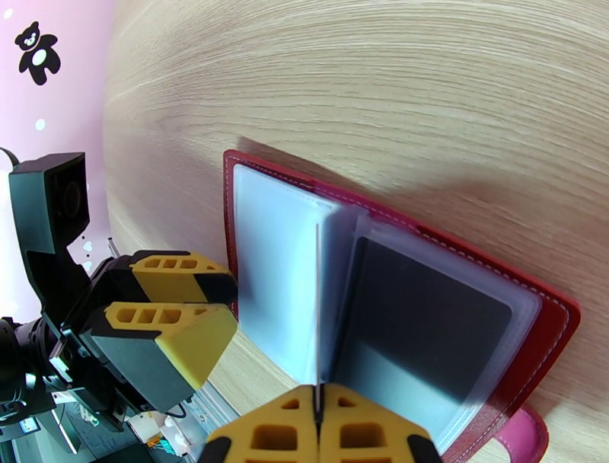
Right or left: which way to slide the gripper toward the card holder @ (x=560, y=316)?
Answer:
right
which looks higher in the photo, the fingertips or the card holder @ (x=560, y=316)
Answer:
the card holder @ (x=560, y=316)
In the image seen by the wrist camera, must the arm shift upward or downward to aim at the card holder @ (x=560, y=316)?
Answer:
up
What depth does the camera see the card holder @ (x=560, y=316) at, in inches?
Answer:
roughly 2.5 inches
